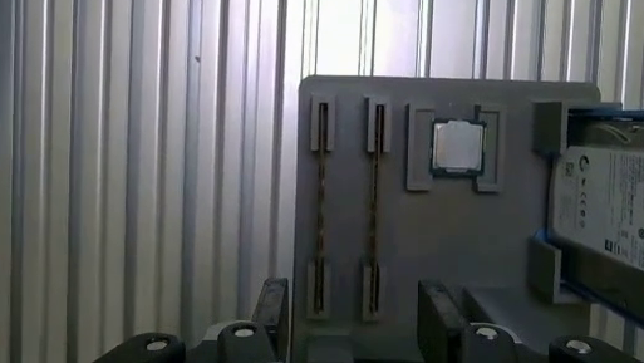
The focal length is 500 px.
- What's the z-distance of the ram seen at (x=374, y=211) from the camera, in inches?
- about 13.1 in
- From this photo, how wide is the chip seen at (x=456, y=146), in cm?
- about 3.3 cm
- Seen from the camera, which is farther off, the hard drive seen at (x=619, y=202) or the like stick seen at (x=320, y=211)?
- the like stick
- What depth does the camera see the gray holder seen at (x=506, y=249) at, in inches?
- about 13.3 in
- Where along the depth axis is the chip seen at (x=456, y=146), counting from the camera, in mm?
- about 324 mm
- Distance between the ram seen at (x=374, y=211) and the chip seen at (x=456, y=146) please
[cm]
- about 6.9 cm
